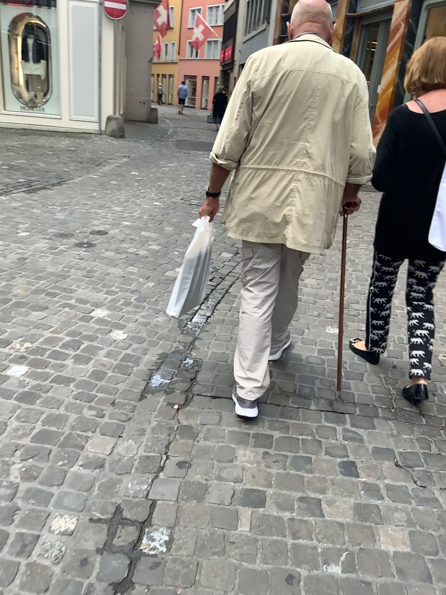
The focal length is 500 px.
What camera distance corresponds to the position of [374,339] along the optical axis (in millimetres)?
2473

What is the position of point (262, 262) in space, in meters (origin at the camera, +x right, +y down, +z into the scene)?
(0.17, -0.12, 2.08)

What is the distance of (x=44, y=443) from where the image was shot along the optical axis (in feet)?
6.14

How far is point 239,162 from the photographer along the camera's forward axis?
1.97m

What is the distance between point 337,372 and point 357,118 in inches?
48.7

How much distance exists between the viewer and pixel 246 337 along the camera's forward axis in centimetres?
210

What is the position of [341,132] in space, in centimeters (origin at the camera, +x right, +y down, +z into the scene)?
(46, -61, 190)

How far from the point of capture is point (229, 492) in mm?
1722

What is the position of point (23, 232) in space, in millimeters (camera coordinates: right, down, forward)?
(-1716, -505, 4281)

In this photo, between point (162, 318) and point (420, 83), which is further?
point (162, 318)

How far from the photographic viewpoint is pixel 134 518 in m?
1.60

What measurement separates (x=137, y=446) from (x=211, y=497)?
0.38m

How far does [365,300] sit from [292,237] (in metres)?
0.83

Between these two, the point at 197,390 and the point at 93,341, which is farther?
the point at 93,341

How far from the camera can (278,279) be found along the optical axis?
2.11 metres

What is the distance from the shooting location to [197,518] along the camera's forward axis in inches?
63.3

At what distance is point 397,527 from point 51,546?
1.08 meters

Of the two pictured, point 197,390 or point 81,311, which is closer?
point 197,390

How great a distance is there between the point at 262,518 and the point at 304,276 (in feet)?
8.06

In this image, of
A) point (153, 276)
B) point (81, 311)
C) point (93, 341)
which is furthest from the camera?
point (153, 276)

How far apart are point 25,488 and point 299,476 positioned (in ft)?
3.13

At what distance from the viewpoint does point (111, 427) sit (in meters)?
2.00

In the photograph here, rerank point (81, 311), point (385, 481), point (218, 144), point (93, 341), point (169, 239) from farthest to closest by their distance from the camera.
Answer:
point (169, 239) > point (81, 311) > point (93, 341) > point (218, 144) > point (385, 481)
